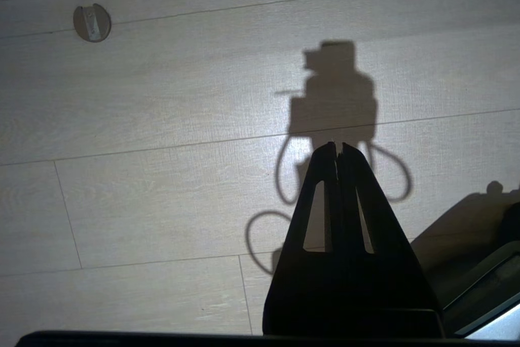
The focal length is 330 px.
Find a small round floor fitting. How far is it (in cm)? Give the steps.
Pixel: (91, 22)
Edge pixels: (73, 26), (110, 20)
Size in the image = sqrt((110 - 73)**2 + (26 - 20)**2) = 37 px
Actual size ~ 6.0 cm
Distance = focal length * actual size / size in the image = 330 * 6.0 / 37 = 53.5 cm
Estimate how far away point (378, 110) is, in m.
0.518
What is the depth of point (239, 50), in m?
0.507
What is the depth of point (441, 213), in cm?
54.6
